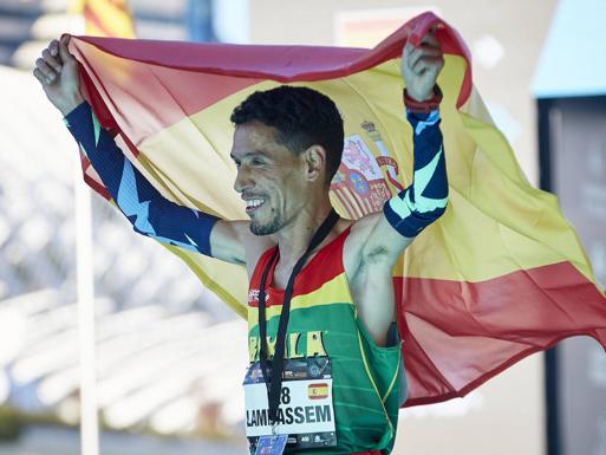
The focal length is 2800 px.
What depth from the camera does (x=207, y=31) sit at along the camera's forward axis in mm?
12867

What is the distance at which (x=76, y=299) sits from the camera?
13.2 meters

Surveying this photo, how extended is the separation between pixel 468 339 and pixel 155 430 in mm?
6480

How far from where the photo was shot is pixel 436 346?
6.74 m

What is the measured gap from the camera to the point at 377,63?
5.55m

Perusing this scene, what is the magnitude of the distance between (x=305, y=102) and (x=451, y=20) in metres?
6.53

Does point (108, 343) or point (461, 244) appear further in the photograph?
point (108, 343)

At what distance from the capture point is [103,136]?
6637 mm

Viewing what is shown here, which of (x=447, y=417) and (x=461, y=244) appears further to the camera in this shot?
(x=447, y=417)

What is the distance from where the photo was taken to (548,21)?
12.5 metres

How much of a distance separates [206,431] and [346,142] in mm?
6388

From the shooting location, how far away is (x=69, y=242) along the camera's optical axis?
13328 millimetres

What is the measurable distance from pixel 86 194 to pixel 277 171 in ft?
10.1

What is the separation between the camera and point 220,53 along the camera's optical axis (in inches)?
242

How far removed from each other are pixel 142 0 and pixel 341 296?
7355 mm

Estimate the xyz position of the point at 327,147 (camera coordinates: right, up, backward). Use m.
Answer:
(0.05, 0.18, -6.12)

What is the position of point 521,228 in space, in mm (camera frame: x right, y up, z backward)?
(482, -3, -6168)

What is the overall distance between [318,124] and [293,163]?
0.14m

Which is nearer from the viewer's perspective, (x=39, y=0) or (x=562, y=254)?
(x=562, y=254)

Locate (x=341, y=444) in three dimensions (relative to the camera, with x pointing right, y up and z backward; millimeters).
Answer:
(80, -448, -5758)

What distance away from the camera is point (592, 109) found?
1286cm
